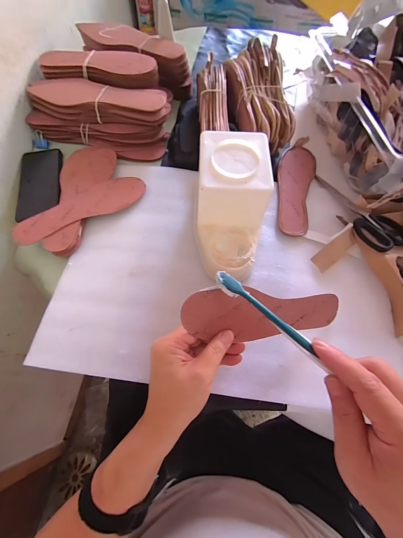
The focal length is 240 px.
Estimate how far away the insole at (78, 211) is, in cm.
43.2
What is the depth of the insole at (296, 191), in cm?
45.8
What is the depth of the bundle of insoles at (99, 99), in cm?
47.5
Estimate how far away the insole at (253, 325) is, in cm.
30.6
